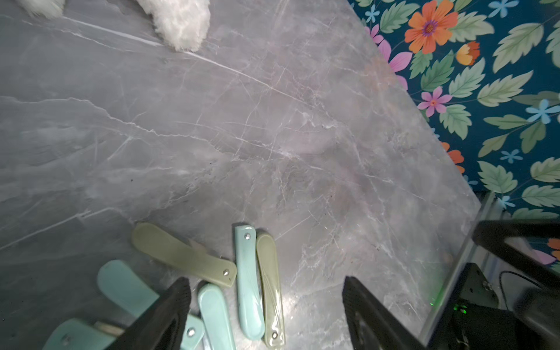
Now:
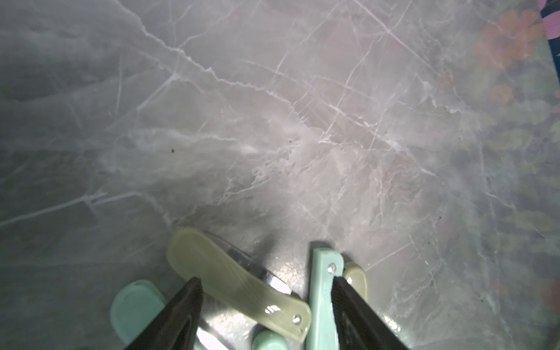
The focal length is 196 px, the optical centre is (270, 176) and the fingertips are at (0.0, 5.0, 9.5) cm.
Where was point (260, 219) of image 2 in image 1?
[195, 213]
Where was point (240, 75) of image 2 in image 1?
[172, 130]
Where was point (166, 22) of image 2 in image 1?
[122, 109]
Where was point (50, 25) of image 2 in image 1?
[53, 123]
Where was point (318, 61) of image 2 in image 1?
[224, 114]
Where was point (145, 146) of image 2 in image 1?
[114, 180]
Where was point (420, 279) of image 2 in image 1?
[323, 239]
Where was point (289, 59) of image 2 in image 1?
[204, 115]
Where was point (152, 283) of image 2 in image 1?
[124, 261]
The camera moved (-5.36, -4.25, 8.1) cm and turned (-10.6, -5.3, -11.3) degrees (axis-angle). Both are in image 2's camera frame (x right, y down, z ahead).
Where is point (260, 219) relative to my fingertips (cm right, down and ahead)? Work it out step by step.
Same point in image 1: (195, 213)
Lens distortion: small
Without the rotation = (195, 213) rotated by (10.6, 5.3, 11.3) degrees = (214, 163)
Shift in y = 163 - 219 = -56 px
Pixels from centre = 163 - 176 = -13 px
Depth = (focal length * move down - pixels from centre * move ahead) / shift = (196 * (-4.25) - (-13) * 8.1) / (-56) = (-833 - (-105.3)) / (-56) = -727.7 / (-56) = 13.0 cm
Right of the camera ≈ -0.7 cm
Down from the camera ≈ 2.7 cm
Offset = (right, down, depth) - fingertips = (-0.7, 2.7, 13.0) - (0.0, 5.0, 9.5) = (-0.7, -2.3, 3.5) cm
Between the fingers? no
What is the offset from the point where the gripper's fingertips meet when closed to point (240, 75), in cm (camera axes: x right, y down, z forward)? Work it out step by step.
Same point in image 1: (172, 130)
Lens distortion: small
Without the rotation = (172, 130) rotated by (10.6, 5.3, 11.3) degrees = (202, 75)
Shift in x = 202 - 240 = -38 px
Pixels from centre = 202 - 270 = -68 px
Depth = (focal length * move right - pixels from centre * move ahead) / shift = (196 * (-5.36) - (-68) * 8.1) / (-38) = (-1050.56 - (-550.8)) / (-38) = -499.76 / (-38) = 13.2 cm
Right of the camera ≈ -2.0 cm
Down from the camera ≈ -6.3 cm
Offset = (right, down, depth) - fingertips = (-2.0, -6.3, 13.2) - (0.0, 5.0, 9.5) = (-2.0, -11.3, 3.7) cm
Between the fingers? no
